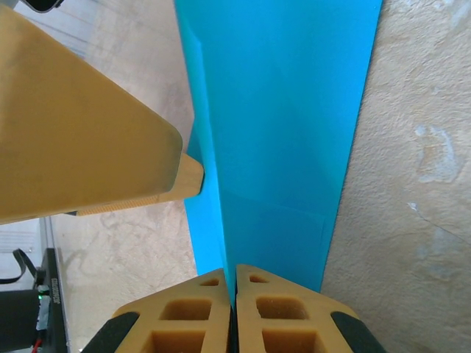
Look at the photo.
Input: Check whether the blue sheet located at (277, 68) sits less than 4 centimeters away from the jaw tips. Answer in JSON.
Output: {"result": false}
